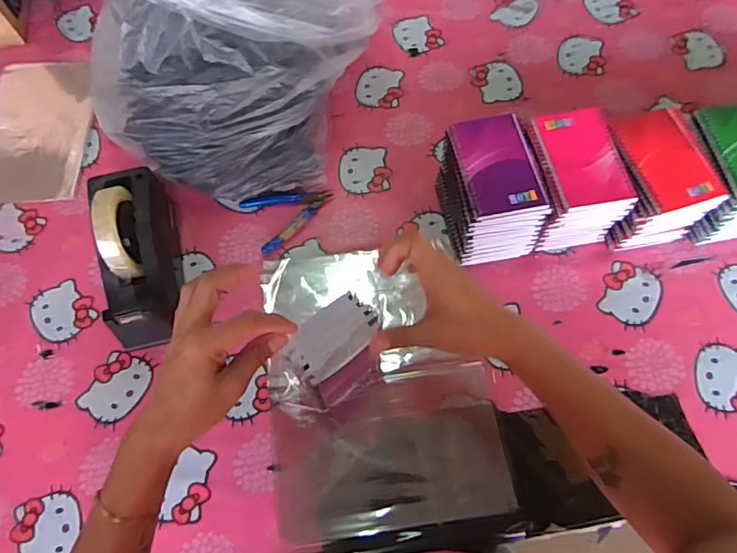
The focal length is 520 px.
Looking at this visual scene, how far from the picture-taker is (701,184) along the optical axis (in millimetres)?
597

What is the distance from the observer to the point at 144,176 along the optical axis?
0.64 m

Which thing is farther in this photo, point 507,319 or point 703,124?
point 703,124

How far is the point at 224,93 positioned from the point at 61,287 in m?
0.34

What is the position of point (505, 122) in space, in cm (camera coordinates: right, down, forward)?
(16.1, -18.1, 61.4)

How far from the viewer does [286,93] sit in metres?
0.66

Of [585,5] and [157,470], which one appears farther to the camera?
[585,5]

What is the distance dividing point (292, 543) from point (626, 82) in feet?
2.63

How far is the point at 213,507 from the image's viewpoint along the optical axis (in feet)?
1.88

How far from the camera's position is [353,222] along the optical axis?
711 millimetres

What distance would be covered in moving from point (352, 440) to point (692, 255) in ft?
1.64

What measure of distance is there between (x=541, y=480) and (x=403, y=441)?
0.15m

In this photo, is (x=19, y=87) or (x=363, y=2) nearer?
(x=363, y=2)

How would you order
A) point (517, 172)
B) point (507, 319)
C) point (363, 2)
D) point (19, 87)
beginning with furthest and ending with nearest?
point (19, 87)
point (363, 2)
point (517, 172)
point (507, 319)

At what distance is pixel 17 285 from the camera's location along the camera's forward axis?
27.05 inches

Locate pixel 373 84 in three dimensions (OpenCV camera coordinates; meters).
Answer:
(0.008, -0.298, 0.809)

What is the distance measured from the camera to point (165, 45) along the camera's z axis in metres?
0.59

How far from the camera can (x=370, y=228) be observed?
2.323 ft

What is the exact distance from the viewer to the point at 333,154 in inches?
29.82

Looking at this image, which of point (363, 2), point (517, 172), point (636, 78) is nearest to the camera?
point (517, 172)

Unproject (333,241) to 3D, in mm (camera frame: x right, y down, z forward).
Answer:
(-47, -46, 700)

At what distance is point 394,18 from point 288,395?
0.63 meters

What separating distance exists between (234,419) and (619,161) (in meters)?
0.53
